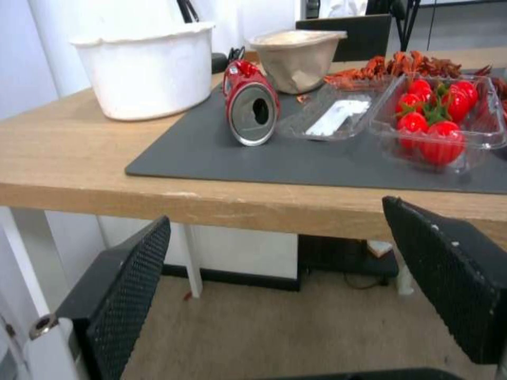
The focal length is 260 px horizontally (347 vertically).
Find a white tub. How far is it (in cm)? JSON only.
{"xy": [148, 68], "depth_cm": 36.1}
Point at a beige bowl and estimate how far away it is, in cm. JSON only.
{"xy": [298, 56], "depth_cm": 39.5}
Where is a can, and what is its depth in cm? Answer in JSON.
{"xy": [251, 105], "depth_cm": 27.9}
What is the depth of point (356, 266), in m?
1.14
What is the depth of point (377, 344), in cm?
94.0
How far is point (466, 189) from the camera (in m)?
0.20
